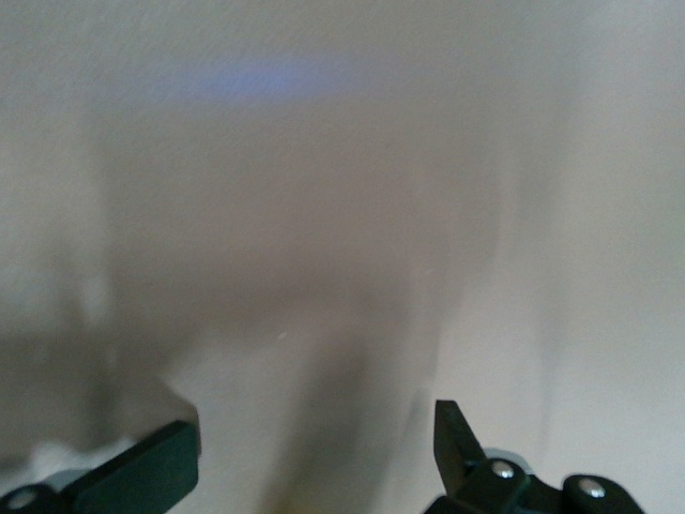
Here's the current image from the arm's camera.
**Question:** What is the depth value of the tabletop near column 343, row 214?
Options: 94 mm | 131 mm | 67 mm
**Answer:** 131 mm

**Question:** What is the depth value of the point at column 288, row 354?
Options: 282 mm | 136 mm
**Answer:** 136 mm

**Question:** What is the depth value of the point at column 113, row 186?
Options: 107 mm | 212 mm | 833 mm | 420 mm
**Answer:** 107 mm

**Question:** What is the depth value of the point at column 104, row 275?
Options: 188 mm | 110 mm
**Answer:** 110 mm

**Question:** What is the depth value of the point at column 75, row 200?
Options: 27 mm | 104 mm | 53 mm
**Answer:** 104 mm

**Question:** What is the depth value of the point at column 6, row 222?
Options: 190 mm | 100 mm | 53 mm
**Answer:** 100 mm

